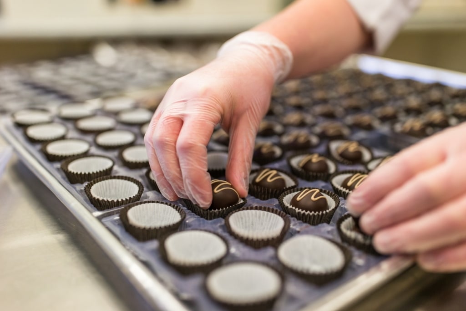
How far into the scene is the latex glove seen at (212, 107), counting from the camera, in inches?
17.7 inches

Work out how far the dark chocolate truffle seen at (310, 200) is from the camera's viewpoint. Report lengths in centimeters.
43.4 centimeters

